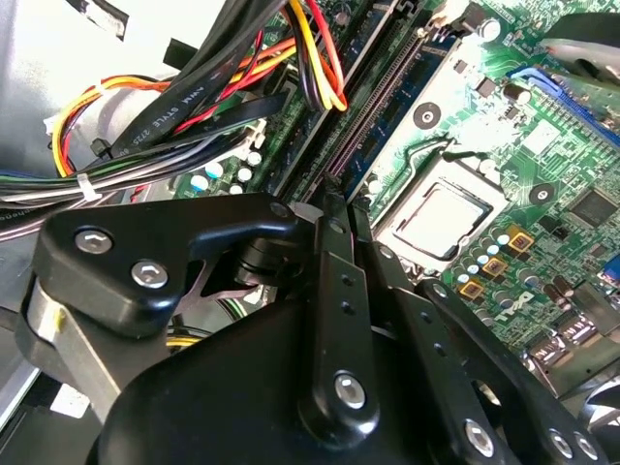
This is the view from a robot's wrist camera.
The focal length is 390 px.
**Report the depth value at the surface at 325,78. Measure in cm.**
10 centimeters

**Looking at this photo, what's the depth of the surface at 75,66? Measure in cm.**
17 centimeters

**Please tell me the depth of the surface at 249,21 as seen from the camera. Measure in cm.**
9 centimeters

